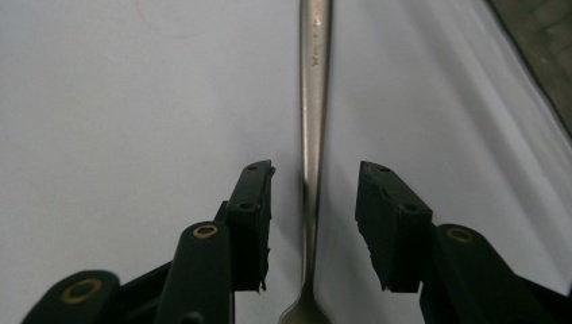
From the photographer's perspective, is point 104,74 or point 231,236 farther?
point 104,74

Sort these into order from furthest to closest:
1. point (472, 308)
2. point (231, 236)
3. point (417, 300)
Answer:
point (417, 300) → point (231, 236) → point (472, 308)

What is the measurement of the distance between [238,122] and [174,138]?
1.01 inches

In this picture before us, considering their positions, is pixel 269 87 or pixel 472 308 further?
pixel 269 87

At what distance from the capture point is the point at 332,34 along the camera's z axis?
114 mm

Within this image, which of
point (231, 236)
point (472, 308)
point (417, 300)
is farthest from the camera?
point (417, 300)

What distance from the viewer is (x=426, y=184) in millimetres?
114

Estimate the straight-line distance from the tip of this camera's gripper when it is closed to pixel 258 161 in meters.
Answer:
0.021

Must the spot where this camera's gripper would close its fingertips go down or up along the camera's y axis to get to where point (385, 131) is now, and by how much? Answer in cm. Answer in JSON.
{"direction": "up", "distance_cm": 2.1}

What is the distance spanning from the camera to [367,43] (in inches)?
4.49

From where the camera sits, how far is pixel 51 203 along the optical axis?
0.375ft

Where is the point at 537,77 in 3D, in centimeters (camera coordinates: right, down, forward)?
(9.9, -3.3, 11.3)

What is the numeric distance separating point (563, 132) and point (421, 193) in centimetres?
6.2

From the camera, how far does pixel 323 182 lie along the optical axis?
114 millimetres

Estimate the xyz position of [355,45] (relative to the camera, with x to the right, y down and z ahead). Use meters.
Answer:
(0.028, -0.046, 0.114)

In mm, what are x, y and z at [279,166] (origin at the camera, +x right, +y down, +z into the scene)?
(-2, 1, 115)

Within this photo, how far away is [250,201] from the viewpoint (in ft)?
0.241

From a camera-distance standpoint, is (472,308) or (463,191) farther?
(463,191)

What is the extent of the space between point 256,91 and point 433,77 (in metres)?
0.070

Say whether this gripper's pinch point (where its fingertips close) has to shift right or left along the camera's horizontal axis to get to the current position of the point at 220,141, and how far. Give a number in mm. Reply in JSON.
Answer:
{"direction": "left", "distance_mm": 34}

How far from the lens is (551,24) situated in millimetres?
100

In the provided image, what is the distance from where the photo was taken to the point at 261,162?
4.38 inches

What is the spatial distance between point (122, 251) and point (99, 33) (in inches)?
3.40

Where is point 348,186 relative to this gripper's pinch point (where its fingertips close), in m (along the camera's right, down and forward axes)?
(0.016, 0.001, 0.002)

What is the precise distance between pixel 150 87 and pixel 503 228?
15.0 cm

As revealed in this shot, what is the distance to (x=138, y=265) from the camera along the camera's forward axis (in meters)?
0.115

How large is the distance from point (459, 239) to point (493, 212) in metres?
0.066
